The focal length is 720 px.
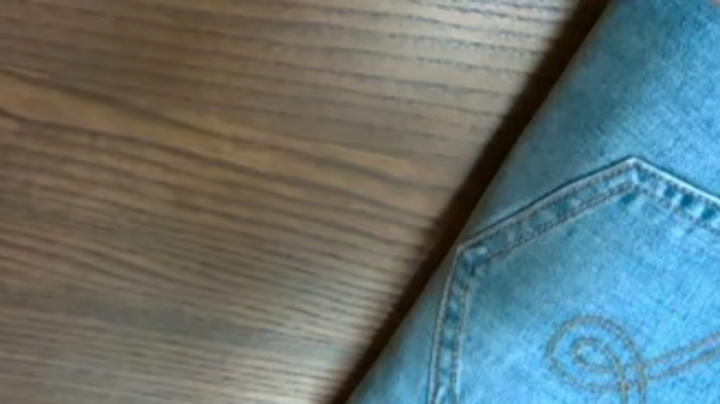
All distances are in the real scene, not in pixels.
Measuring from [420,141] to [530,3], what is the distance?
5.9 centimetres

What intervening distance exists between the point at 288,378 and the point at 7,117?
129 mm

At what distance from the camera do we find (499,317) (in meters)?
0.220

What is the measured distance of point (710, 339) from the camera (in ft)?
0.719

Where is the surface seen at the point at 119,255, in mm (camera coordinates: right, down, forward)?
(-82, 19, 262)

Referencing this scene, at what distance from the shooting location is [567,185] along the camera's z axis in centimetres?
21.1

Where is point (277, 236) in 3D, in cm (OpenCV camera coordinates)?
(-2.8, 1.3, 26.1)

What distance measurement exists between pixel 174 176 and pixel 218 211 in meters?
0.018

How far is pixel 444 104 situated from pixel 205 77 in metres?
0.079

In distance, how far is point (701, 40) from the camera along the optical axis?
19.5cm

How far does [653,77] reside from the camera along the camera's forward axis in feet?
0.656

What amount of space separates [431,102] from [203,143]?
78 millimetres

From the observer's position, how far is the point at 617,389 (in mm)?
223

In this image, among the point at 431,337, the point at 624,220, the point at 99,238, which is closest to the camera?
the point at 624,220

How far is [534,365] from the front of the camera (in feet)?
0.725

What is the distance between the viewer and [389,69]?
0.245 m

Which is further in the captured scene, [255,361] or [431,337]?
[255,361]

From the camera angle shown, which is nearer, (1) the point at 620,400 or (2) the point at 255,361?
(1) the point at 620,400

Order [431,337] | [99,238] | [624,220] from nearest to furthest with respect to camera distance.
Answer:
[624,220]
[431,337]
[99,238]

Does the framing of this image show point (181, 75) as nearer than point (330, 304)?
Yes

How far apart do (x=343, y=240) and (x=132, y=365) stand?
0.300ft

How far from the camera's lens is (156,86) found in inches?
9.70

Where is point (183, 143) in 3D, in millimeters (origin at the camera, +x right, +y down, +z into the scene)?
(-57, -19, 252)
